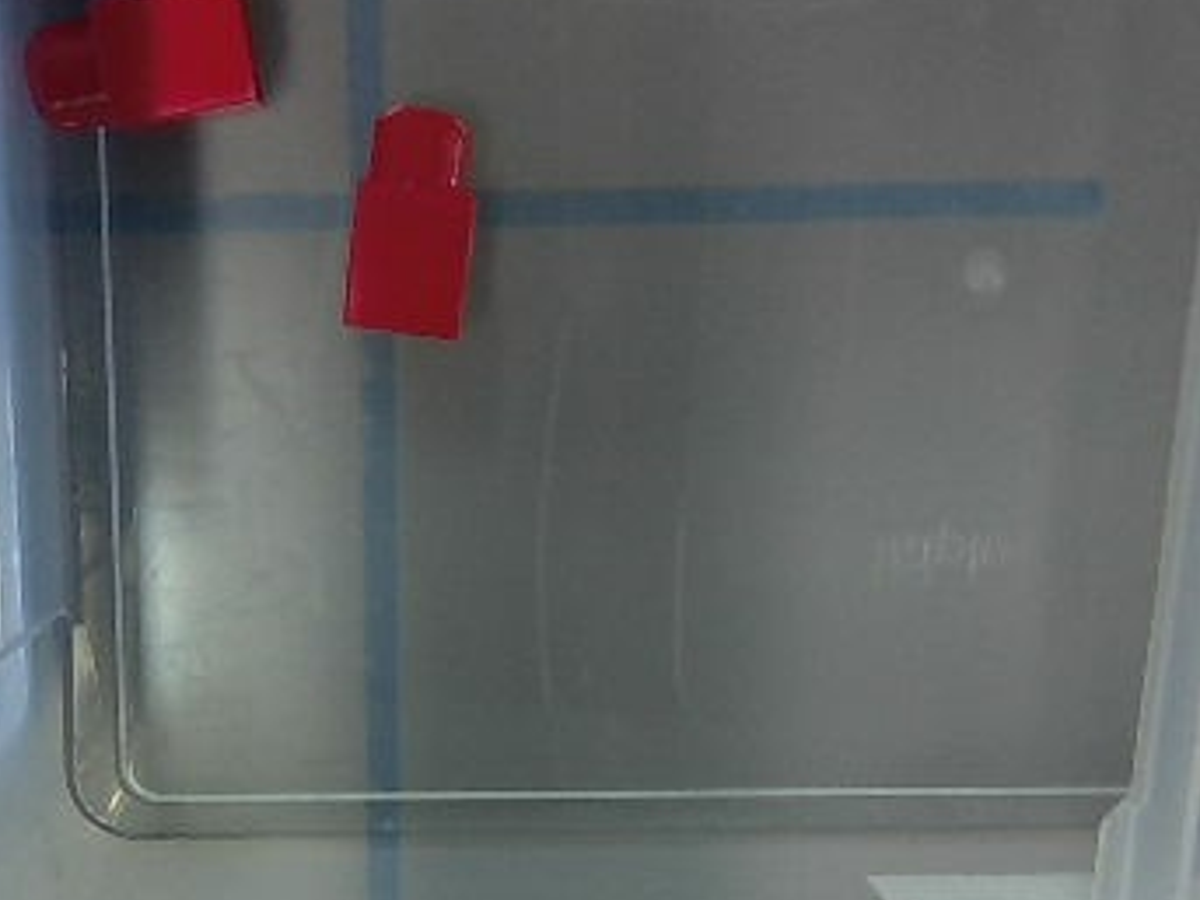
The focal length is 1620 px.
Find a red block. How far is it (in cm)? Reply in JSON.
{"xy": [407, 243], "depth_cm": 41.6}
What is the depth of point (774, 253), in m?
0.456
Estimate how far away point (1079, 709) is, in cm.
49.2
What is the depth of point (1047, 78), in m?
0.447
